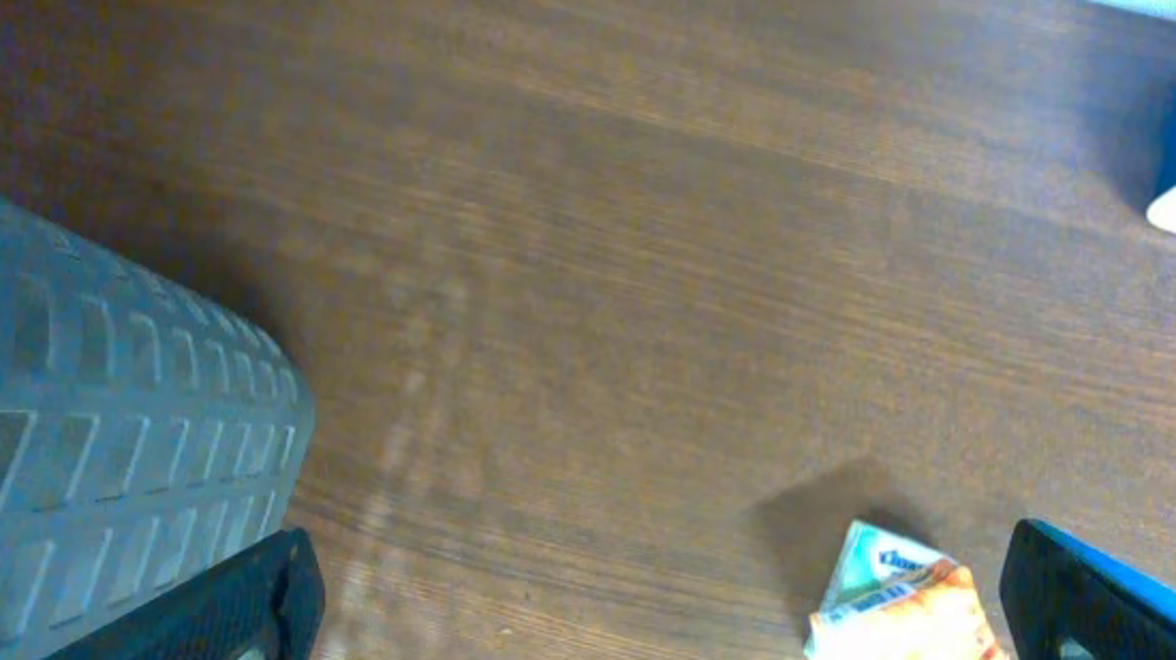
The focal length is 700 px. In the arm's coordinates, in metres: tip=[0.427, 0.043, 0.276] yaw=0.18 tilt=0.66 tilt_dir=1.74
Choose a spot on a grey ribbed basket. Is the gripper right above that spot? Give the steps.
Grey ribbed basket: pixel (148, 402)
Where the gripper would land: (659, 486)
Offset right in the image ≈ -0.166 m
Offset up in the image ≈ 0.030 m
Image right, in the arm's axes = (cos(yaw), sin(yaw)) = (cos(0.18), sin(0.18)) = (0.984, 0.179)
Image up, in the arm's axes = (-sin(yaw), cos(yaw)) = (-0.179, 0.984)
Move = offset right * image right + offset up * image up = -0.166 * (0.984, 0.179) + 0.030 * (-0.179, 0.984) = (-0.169, 0.000) m
New position = tip + move = (0.427, 0.043) + (-0.169, 0.000) = (0.258, 0.043) m
Distance to move = sqrt((-0.169)^2 + 0.000^2) = 0.169 m
Lined up (within 0.02 m)? 0.169 >= 0.02, so no
